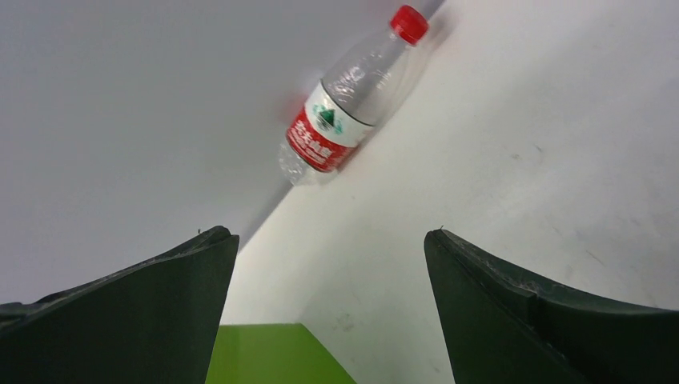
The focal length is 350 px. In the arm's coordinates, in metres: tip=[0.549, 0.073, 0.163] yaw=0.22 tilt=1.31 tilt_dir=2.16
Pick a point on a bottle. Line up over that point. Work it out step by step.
Bottle: at (345, 108)
Going straight down, the gripper lands at: (510, 250)
Gap right in the image ~ -0.129 m
Gap up in the image ~ 0.148 m
Image right, in the arm's axes = (cos(yaw), sin(yaw)) = (cos(0.22), sin(0.22)) = (0.976, 0.218)
Image up, in the arm's axes = (-sin(yaw), cos(yaw)) = (-0.218, 0.976)
Move = gap right * image right + gap up * image up = -0.129 * (0.976, 0.218) + 0.148 * (-0.218, 0.976) = (-0.158, 0.116) m
New position = tip + move = (0.549, 0.073) + (-0.158, 0.116) = (0.391, 0.189) m
Length of the move = sqrt((-0.158)**2 + 0.116**2) = 0.196 m
Lined up to begin with (within 0.02 m)? 0.196 >= 0.02, so no
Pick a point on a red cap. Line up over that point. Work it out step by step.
Red cap: at (408, 23)
Going straight down, the gripper lands at: (510, 250)
Gap right in the image ~ -0.044 m
Gap up in the image ~ 0.193 m
Image right, in the arm's axes = (cos(yaw), sin(yaw)) = (cos(0.22), sin(0.22)) = (0.976, 0.218)
Image up, in the arm's axes = (-sin(yaw), cos(yaw)) = (-0.218, 0.976)
Move = gap right * image right + gap up * image up = -0.044 * (0.976, 0.218) + 0.193 * (-0.218, 0.976) = (-0.085, 0.179) m
New position = tip + move = (0.549, 0.073) + (-0.085, 0.179) = (0.464, 0.252) m
Length of the move = sqrt((-0.085)**2 + 0.179**2) = 0.198 m
Lined up to begin with (within 0.02 m)? 0.198 >= 0.02, so no
